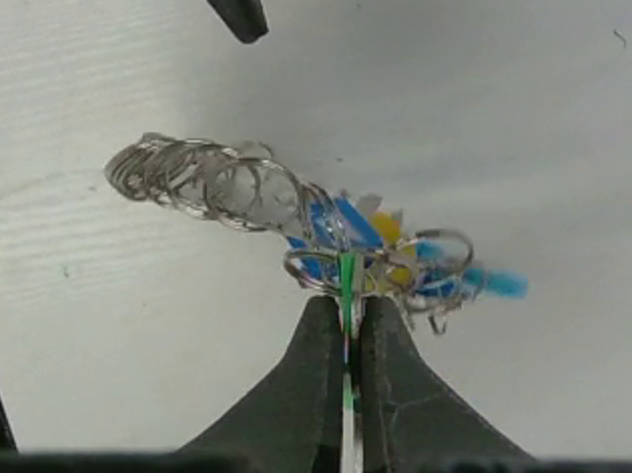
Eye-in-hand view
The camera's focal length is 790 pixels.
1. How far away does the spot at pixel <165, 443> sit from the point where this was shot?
Depth: 37.3 centimetres.
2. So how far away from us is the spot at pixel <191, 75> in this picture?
33.2 centimetres from the camera.
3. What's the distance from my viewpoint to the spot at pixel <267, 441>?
The spot at pixel <267, 441> sits about 8.2 centimetres away.
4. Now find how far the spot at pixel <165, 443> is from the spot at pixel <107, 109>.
15.7 centimetres or so.
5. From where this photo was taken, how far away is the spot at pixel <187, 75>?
The depth is 33.2 centimetres.
